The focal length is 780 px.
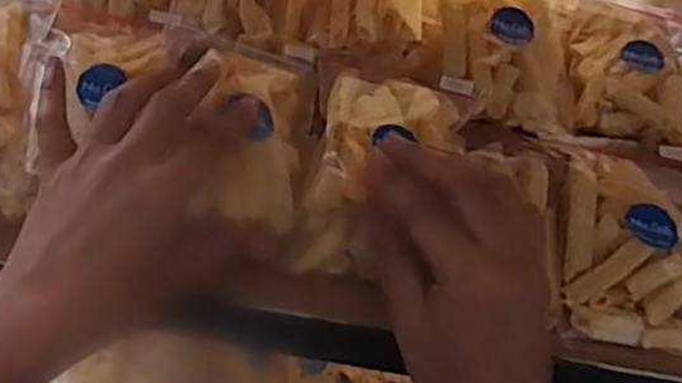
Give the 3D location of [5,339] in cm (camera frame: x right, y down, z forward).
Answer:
(-14.1, 6.2, 31.5)

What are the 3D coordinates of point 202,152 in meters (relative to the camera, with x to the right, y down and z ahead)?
(-0.068, -0.019, 0.375)

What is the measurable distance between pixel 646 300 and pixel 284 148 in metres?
0.210

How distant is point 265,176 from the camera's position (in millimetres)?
410

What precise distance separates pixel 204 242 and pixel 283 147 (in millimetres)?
77

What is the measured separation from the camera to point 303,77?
478 mm

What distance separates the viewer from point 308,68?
48.5 cm

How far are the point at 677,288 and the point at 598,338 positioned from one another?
0.169ft

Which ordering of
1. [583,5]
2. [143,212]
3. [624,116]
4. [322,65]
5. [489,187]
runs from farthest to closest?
[583,5] > [624,116] > [322,65] > [489,187] > [143,212]

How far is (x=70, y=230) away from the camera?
332mm

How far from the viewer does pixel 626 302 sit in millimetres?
445

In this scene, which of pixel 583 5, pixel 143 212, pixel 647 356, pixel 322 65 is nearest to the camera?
pixel 143 212

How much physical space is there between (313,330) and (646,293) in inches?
16.29

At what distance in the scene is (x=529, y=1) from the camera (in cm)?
53.7

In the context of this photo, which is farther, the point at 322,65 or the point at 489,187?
the point at 322,65

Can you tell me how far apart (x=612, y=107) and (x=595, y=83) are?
0.021m

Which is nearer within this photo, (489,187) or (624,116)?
(489,187)

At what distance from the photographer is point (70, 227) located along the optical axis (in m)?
0.333

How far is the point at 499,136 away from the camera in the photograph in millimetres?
517

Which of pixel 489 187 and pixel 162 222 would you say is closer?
pixel 162 222

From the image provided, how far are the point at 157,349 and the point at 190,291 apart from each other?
1.509ft

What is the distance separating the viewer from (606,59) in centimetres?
56.1

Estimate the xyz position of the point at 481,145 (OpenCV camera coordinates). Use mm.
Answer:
(85, -29, 502)
